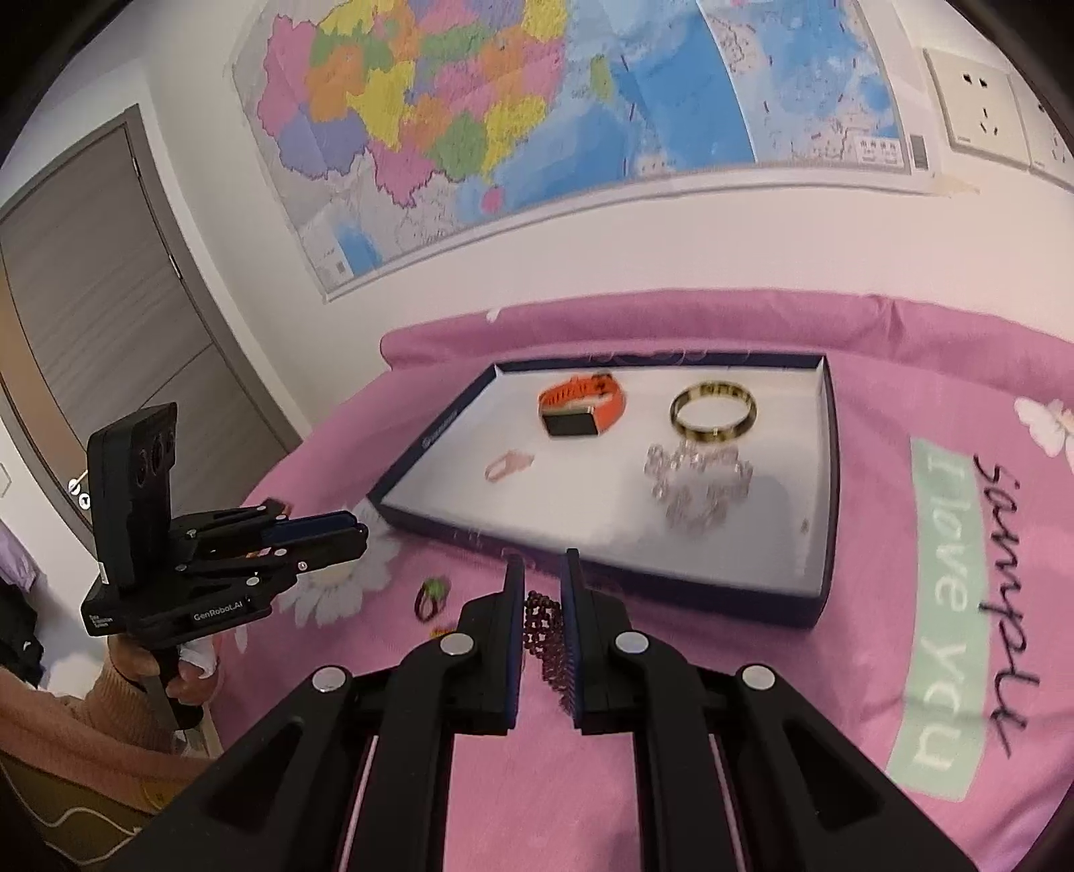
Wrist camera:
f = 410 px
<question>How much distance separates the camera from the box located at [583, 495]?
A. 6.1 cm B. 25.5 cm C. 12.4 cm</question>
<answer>B. 25.5 cm</answer>
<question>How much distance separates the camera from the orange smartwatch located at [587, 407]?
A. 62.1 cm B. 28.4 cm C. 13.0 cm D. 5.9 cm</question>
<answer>B. 28.4 cm</answer>
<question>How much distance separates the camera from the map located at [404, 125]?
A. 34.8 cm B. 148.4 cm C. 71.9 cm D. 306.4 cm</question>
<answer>A. 34.8 cm</answer>
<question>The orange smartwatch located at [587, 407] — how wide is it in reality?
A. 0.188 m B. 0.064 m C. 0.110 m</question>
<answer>B. 0.064 m</answer>
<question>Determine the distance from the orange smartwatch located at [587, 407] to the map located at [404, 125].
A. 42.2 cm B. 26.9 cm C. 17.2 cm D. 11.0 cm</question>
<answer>A. 42.2 cm</answer>
